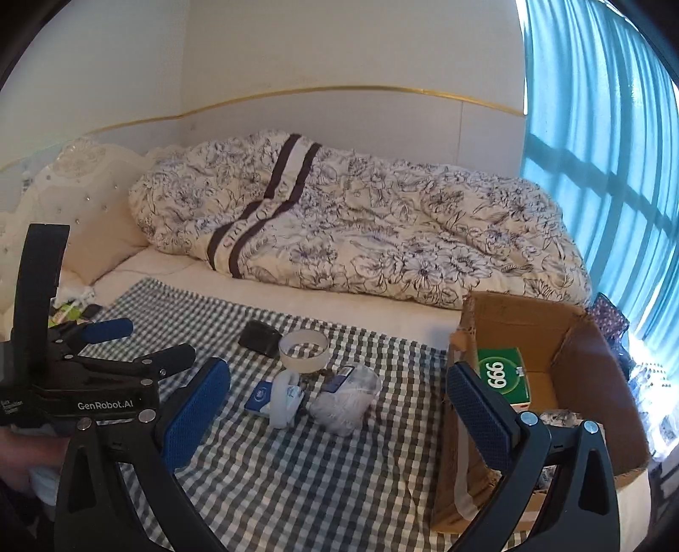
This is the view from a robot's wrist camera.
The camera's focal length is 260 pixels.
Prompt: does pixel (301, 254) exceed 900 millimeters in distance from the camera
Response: No.

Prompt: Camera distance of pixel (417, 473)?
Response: Pixel (417, 473) sits about 249 millimeters away.

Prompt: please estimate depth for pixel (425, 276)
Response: Somewhere near 523 millimeters.

